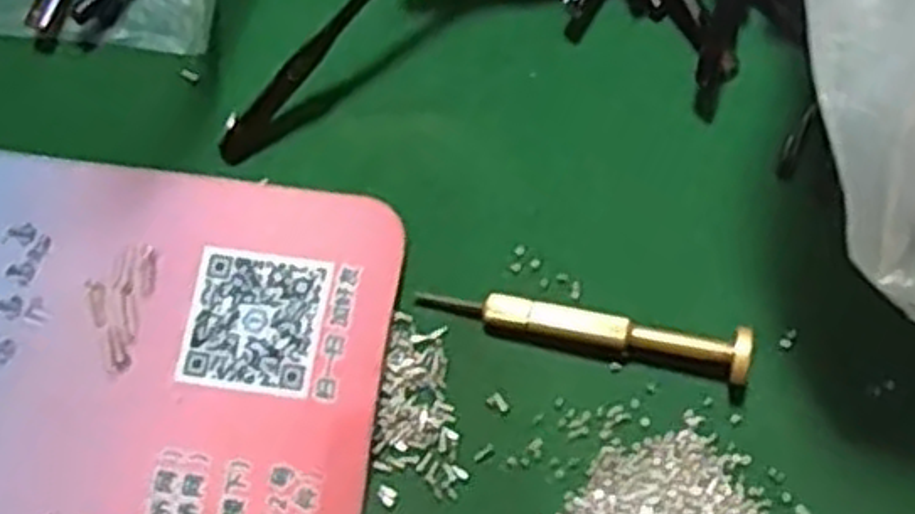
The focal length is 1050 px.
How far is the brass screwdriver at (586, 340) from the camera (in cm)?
29.4
